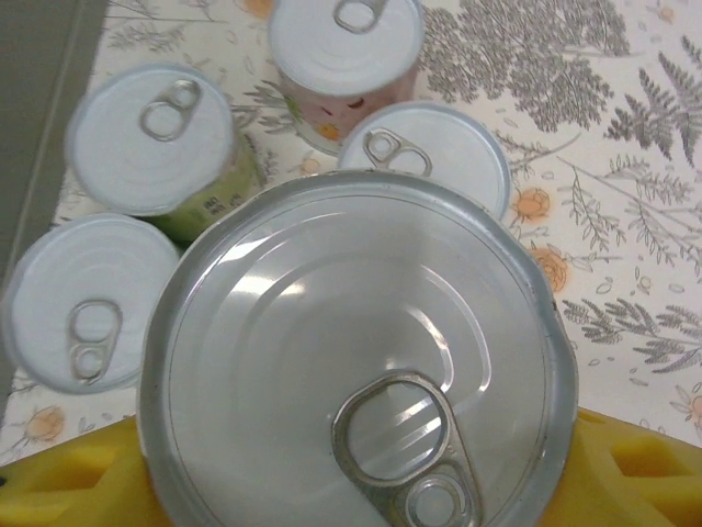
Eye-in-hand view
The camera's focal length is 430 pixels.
Question: I want to know how far the part-hidden can at (433, 154) is from the camera.
A: 106 millimetres
B: 185 millimetres
Answer: B: 185 millimetres

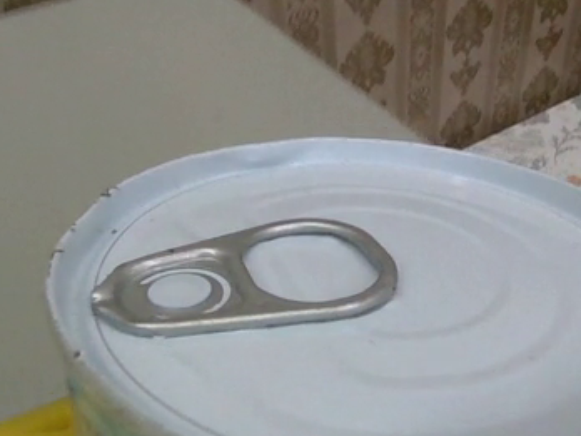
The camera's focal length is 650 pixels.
Question: I want to know how far the spot at pixel (296, 121) is from the camera.
A: 492 millimetres
B: 146 millimetres
C: 268 millimetres
D: 80 millimetres
Answer: C: 268 millimetres

